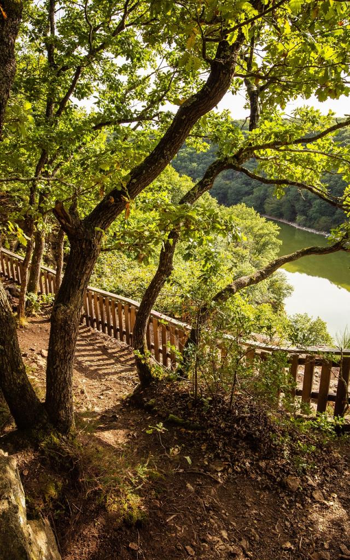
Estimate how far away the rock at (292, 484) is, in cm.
274.8
